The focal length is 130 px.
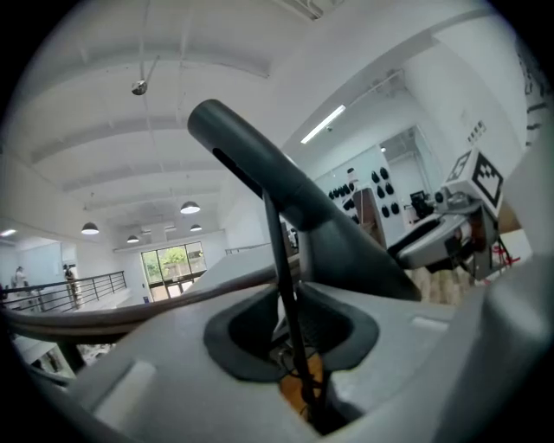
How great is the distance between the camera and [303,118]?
118.8 centimetres

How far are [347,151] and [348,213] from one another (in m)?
1.493

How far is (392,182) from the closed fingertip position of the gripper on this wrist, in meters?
3.056

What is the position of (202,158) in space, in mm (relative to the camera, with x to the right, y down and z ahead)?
(-2305, -1768, 3248)

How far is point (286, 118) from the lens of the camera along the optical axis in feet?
4.527

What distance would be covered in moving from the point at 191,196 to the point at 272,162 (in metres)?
5.801

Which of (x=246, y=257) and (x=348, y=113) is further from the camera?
(x=348, y=113)

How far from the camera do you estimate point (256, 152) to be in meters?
0.113

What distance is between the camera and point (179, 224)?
17.432 ft

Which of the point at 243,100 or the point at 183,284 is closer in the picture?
the point at 243,100

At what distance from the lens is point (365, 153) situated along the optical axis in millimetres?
2386

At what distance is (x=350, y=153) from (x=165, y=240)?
23.733 feet

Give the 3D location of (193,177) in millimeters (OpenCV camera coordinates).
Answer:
(-2899, -1377, 3714)

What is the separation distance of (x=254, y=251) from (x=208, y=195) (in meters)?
4.377

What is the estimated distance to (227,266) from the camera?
1589 mm

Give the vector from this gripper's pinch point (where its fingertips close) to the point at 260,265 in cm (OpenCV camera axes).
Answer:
(-32.1, 61.6, 172.3)

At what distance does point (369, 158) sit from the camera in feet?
7.711

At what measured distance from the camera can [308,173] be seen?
12.357ft

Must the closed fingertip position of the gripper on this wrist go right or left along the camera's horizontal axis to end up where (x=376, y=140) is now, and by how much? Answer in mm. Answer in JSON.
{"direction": "right", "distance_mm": 1966}

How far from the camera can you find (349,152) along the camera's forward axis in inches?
104.94

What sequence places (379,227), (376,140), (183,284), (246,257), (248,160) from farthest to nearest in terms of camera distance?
1. (183,284)
2. (376,140)
3. (246,257)
4. (379,227)
5. (248,160)

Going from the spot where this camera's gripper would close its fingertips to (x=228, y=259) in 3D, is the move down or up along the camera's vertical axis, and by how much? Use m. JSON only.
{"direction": "down", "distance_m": 0.479}

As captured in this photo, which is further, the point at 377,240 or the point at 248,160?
the point at 377,240

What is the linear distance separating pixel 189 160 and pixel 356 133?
14.361 feet

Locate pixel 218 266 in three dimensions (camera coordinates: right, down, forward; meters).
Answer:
(-0.811, 0.612, 1.530)

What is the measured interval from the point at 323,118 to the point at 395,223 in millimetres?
2424

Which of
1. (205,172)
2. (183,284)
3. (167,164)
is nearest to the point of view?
(167,164)
